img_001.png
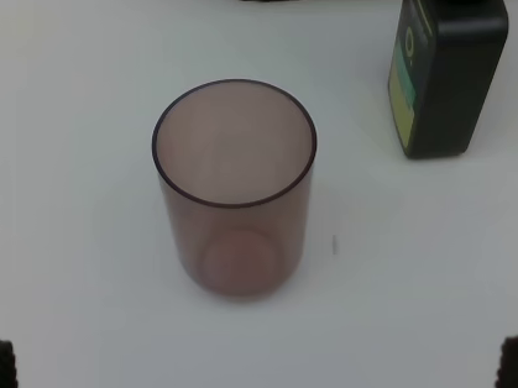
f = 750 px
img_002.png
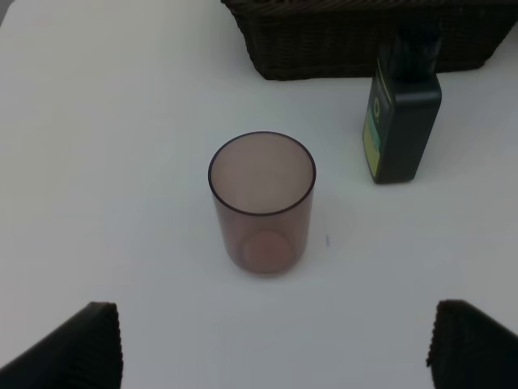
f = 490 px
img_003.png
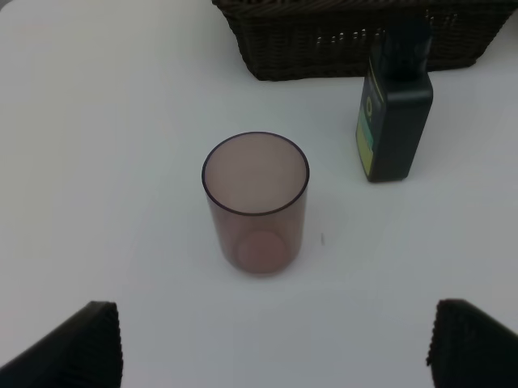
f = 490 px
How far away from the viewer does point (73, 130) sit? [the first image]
44.6 cm
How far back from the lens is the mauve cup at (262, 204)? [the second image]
38.2 cm
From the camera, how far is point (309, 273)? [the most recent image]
37.3 cm
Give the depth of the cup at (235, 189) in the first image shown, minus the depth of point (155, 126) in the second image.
-9.2 cm
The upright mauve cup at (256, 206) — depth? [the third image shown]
38.4 cm
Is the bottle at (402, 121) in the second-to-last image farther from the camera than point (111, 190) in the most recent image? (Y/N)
N
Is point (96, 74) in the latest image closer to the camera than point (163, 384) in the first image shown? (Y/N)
N
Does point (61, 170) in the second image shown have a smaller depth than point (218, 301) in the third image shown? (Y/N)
N
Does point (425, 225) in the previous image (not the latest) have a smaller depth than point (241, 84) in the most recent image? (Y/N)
Y
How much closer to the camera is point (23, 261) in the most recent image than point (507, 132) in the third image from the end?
7.9 cm
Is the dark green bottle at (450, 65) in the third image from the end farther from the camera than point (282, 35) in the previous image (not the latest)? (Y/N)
N
